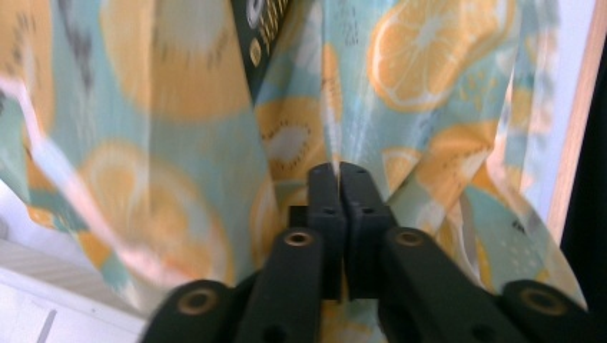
Where along the depth axis is the spot at (364, 155), counting from the camera, in m? Roughly is fine.
0.11

What's the z-distance of the spot at (332, 189) from the camera, in m? Roughly is fine.
0.09

What distance separates the spot at (364, 155) from the spot at (521, 187), in m? Roughly is fine.
0.07

